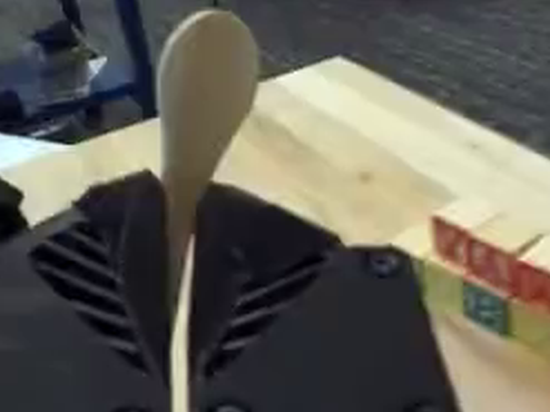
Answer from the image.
(1) Tell me whether pixel (1, 150) is closer to the camera than pixel (341, 335).
(A) Yes (B) No
Solution: B
(2) Compare the depth of pixel (475, 337) and pixel (90, 388). Which is farther?
(A) pixel (475, 337) (B) pixel (90, 388)
Solution: A
(3) If I'm looking through this camera, how far away is pixel (279, 45)?
(A) 164 cm (B) 334 cm
Solution: B
(4) How much more distant than pixel (348, 183) is pixel (275, 70)?
(A) 245 cm (B) 169 cm
Solution: A
(5) Could you tell me how far apart pixel (475, 337) and pixel (90, 388) really are?
(A) 27 cm (B) 42 cm
Solution: B
(6) Checking: how far is pixel (1, 150) from pixel (341, 335)?
(A) 134 cm (B) 84 cm
Solution: B
